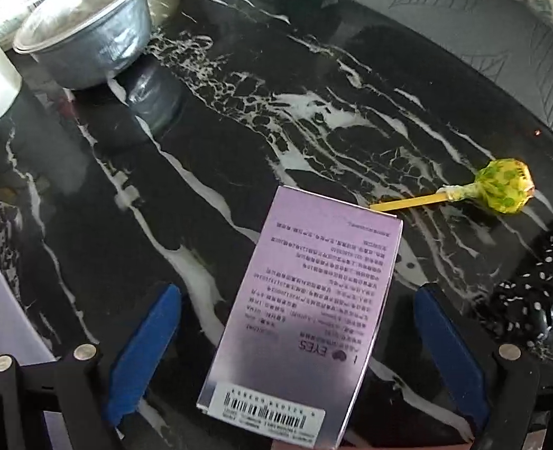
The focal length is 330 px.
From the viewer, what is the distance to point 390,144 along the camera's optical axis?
5.77 inches

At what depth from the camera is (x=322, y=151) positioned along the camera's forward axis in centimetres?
14.7

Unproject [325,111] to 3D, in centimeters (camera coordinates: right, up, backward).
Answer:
(2.4, 5.7, -15.5)

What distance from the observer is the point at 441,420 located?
10.2cm

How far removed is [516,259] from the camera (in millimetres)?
122

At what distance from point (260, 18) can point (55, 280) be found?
20.2cm

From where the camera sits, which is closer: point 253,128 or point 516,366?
point 516,366

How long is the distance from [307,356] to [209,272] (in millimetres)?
53

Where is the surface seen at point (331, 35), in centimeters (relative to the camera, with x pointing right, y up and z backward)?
(3.4, 11.9, -17.8)

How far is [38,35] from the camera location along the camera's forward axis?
14.3cm

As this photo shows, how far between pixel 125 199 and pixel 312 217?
0.09 meters

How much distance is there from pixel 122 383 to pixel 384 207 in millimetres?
116

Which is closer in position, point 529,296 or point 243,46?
point 529,296

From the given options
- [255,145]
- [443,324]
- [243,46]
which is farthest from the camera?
[243,46]

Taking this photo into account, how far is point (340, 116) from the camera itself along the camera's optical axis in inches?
6.06

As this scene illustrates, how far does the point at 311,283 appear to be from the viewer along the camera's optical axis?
4.34 inches

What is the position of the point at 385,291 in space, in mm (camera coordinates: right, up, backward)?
(38, -24, -108)

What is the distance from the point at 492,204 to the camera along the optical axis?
11.7cm

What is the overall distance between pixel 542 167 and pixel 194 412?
0.701 feet

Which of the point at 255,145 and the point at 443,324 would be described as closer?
the point at 443,324

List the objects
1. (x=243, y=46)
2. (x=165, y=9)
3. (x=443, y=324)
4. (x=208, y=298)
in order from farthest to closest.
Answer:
(x=165, y=9) > (x=243, y=46) > (x=208, y=298) > (x=443, y=324)

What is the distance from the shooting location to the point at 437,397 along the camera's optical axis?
0.11 meters

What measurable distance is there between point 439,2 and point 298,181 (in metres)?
0.30
